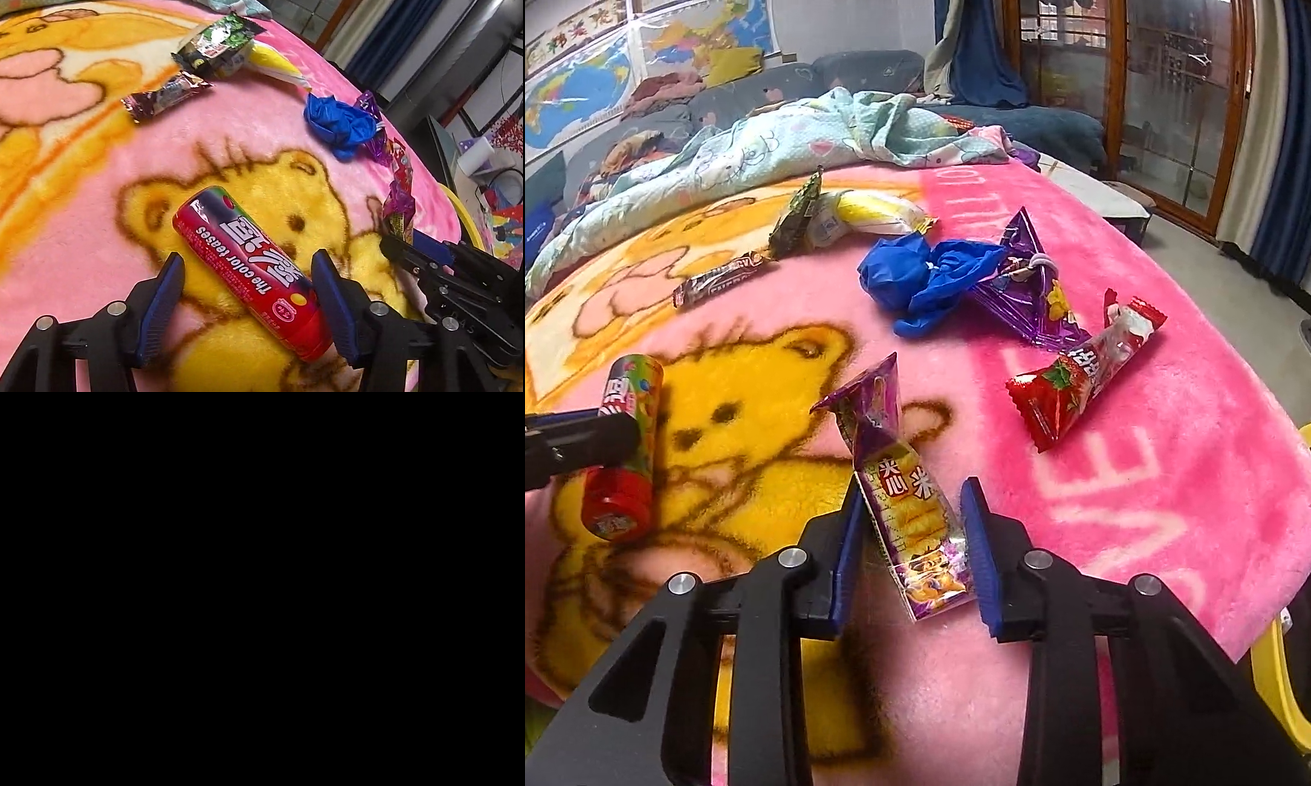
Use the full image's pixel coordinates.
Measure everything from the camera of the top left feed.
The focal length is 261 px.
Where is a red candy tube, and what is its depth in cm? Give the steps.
Position in the image: (250, 265)
Edge pixels: (236, 295), (283, 251)
Size in the image = sqrt((283 - 236)^2 + (295 - 251)^2) = 64 px
Real size: about 2.8 cm
Distance from the camera = focal length * real size / size in the image = 261 * 2.8 / 64 = 11.4 cm
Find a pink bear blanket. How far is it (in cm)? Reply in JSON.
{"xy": [47, 197], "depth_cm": 10.9}
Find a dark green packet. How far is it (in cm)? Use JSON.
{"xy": [220, 45], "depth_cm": 20.4}
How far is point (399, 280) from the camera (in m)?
0.172
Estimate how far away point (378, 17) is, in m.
1.424
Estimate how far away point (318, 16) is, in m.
1.907
